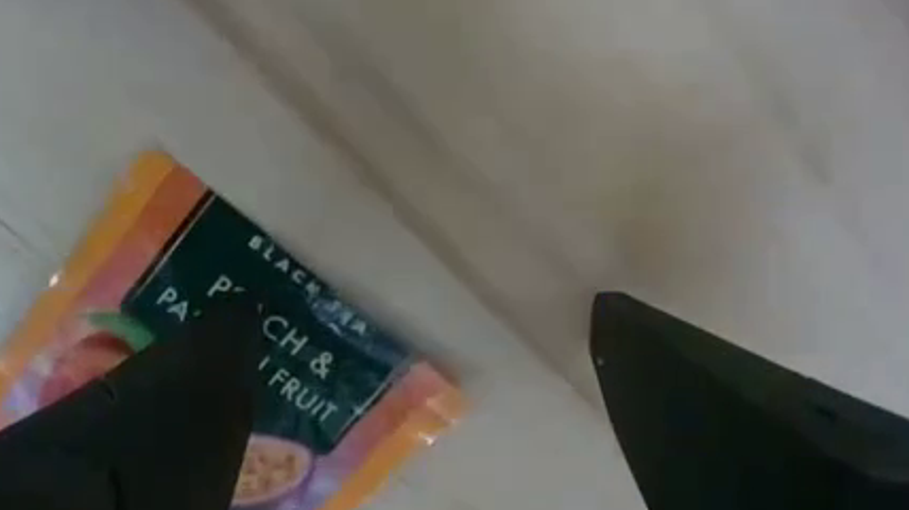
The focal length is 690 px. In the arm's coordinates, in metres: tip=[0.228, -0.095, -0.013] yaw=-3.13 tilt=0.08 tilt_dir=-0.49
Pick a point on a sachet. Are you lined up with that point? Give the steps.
Sachet: pixel (296, 358)
Where the gripper would land: (426, 300)
Gap right in the image ≈ -0.021 m
Gap up in the image ≈ -0.010 m
Image right, in the arm's axes = (cos(yaw), sin(yaw)) = (cos(-3.13), sin(-3.13)) = (-1.000, -0.012)
Image up, in the arm's axes = (-sin(yaw), cos(yaw)) = (0.012, -1.000)
Move = gap right × image right + gap up × image up = -0.021 × (-1.000, -0.012) + (-0.010) × (0.012, -1.000) = (0.021, 0.010) m
New position = tip + move = (0.228, -0.095) + (0.021, 0.010) = (0.249, -0.085) m
Length of the move = √(0.021² + 0.010²) = 0.023 m
Lined up (within 0.02 m)? 0.023 ≥ 0.02, so no
